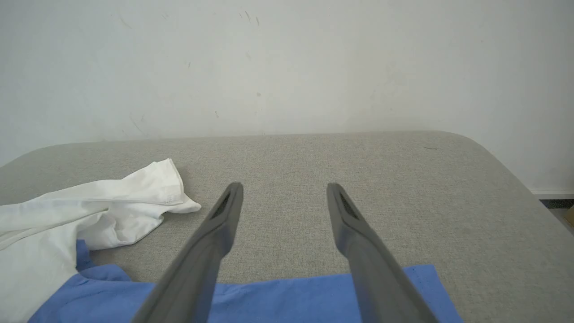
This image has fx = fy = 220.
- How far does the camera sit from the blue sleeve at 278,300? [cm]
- approx. 19.3 centimetres
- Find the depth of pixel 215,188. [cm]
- approx. 32.2 centimetres
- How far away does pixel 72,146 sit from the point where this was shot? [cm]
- approx. 52.0 centimetres
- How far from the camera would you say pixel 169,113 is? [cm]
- approx. 61.4 centimetres
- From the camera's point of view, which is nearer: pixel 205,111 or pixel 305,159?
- pixel 305,159
